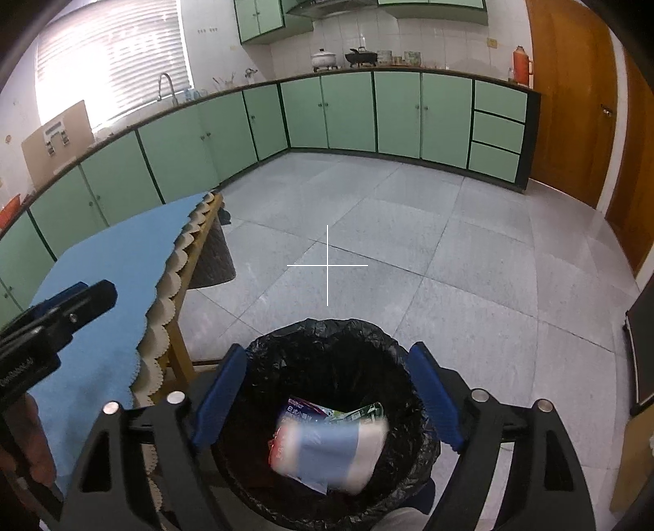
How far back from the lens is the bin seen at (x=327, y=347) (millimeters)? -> 410 mm
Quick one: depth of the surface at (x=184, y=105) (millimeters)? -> 1211 mm
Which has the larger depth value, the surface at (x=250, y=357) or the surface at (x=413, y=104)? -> the surface at (x=413, y=104)
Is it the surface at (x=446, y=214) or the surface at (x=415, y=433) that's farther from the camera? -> the surface at (x=446, y=214)
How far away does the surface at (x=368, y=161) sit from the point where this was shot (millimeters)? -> 1826 mm
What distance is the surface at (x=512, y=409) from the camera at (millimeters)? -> 62 mm
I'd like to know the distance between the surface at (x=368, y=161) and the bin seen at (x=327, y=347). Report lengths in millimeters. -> 1791 mm
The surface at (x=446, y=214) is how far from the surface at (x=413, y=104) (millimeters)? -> 911 mm
